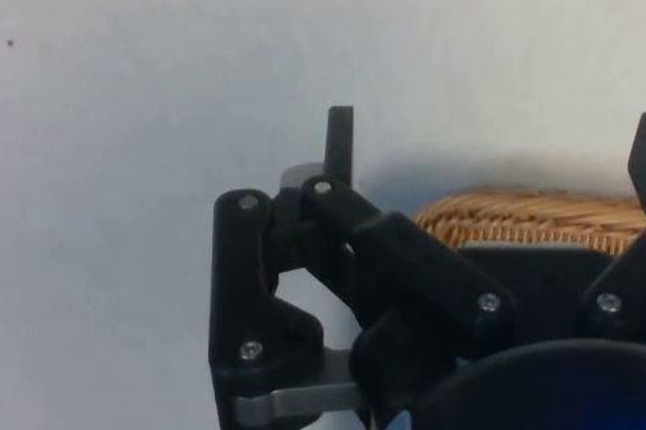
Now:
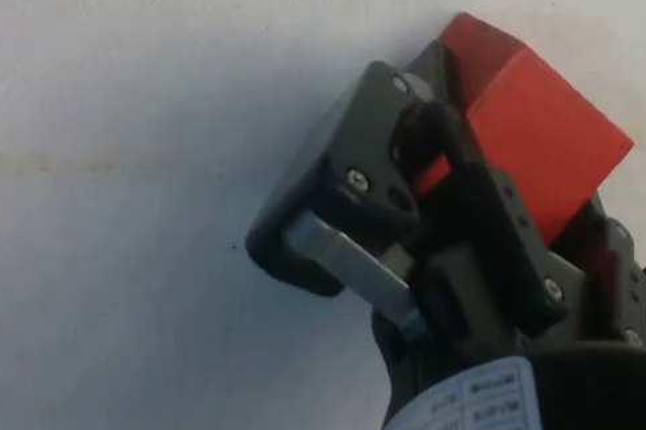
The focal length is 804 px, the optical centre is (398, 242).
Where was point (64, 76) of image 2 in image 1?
out of view
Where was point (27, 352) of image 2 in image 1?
out of view
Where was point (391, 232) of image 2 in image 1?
moved
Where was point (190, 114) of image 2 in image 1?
out of view
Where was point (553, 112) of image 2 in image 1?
out of view
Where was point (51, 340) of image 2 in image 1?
out of view
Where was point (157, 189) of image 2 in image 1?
out of view
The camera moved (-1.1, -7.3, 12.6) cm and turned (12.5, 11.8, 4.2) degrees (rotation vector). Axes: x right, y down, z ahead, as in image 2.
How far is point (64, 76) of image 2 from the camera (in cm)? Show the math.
Same point in image 1: out of view, so can't triangulate
Estimated depth ≈ 23.2 cm
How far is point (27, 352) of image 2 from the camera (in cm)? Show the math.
Same point in image 1: out of view, so can't triangulate
Estimated depth ≈ 26.2 cm
